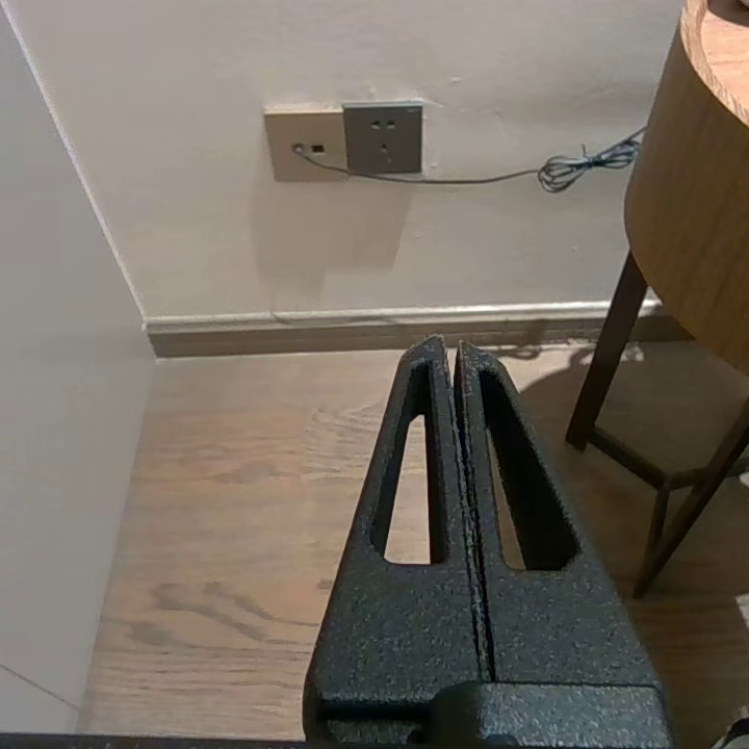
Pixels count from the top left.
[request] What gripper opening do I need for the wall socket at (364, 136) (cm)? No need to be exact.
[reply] ~7 centimetres.
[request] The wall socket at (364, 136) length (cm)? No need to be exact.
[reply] ~18 centimetres.
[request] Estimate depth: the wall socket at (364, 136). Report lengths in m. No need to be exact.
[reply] ~0.76 metres.
